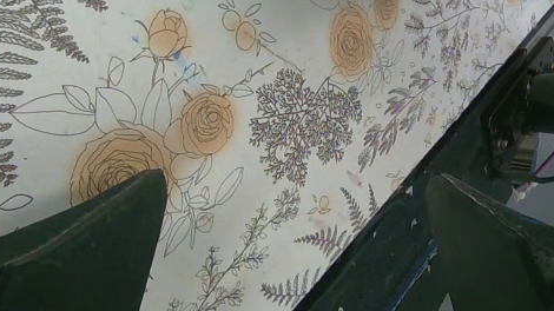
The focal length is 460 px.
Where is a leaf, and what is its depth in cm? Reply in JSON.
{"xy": [48, 113], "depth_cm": 14.7}
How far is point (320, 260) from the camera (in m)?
0.255
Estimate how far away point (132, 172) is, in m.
0.170
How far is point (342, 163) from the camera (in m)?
0.262
